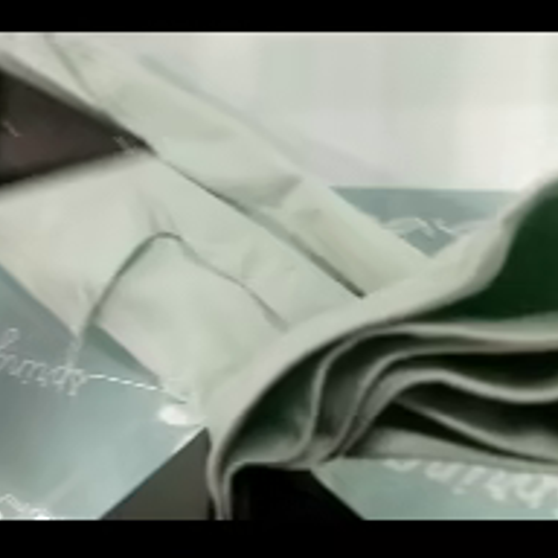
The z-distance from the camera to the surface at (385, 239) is 36.5 cm.
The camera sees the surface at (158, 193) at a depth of 40.2 cm.
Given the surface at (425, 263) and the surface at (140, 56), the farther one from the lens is the surface at (140, 56).
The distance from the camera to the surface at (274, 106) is 39.8 cm.
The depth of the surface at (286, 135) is 39.6 cm.
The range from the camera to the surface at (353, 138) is 38.0 cm.
